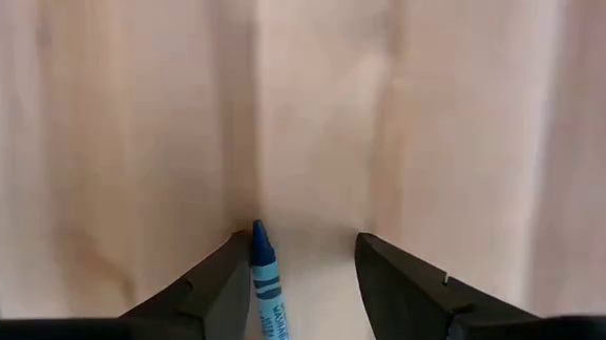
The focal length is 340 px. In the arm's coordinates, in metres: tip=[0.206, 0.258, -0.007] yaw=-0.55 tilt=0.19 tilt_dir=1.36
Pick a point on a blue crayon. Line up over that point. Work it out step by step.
Blue crayon: pixel (265, 285)
Going straight down, the gripper lands at: (309, 244)
Gap right in the image ≈ -0.013 m
Gap up in the image ≈ -0.011 m
Image right, in the arm's axes = (cos(yaw), sin(yaw)) = (cos(-0.55), sin(-0.55)) = (0.853, -0.523)
Image up, in the arm's axes = (-sin(yaw), cos(yaw)) = (0.523, 0.853)
Move = gap right * image right + gap up * image up = -0.013 * (0.853, -0.523) + (-0.011) * (0.523, 0.853) = (-0.017, -0.003) m
Goal = tip + move = (0.206, 0.258) + (-0.017, -0.003) = (0.189, 0.255) m
Distance to move = sqrt((-0.017)^2 + (-0.003)^2) = 0.017 m
Already lined up (within 0.02 m)? 0.017 < 0.02, so yes
